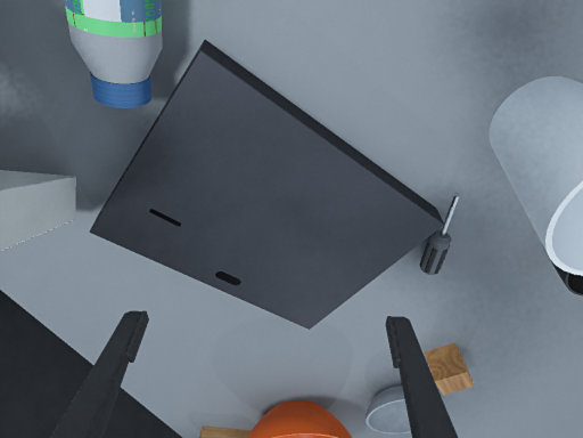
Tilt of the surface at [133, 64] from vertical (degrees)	47
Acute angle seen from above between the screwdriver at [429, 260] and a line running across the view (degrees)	87
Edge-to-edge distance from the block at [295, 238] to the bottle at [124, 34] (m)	0.008
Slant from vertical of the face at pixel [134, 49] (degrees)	53
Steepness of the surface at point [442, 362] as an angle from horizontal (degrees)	90
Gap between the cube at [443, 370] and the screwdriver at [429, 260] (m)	0.133
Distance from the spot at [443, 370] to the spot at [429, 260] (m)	0.159
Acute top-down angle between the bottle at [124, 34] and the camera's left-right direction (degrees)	80
